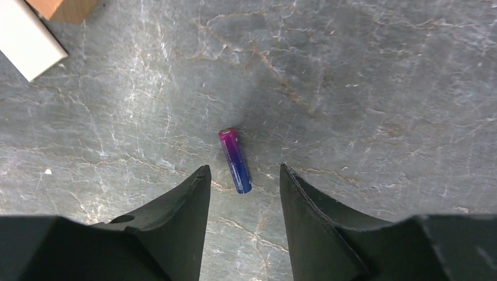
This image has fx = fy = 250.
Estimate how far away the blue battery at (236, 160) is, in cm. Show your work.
True size ≈ 4.5 cm
Edges: (226, 129), (247, 193)
Size in the image = √((247 - 226)² + (193 - 129)²) = 67 px
Depth = focal length · true size / size in the image = 250 · 4.5 / 67 = 16.8 cm
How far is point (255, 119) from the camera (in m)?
0.158
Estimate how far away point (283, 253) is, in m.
0.197
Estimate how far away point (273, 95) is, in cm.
15.3
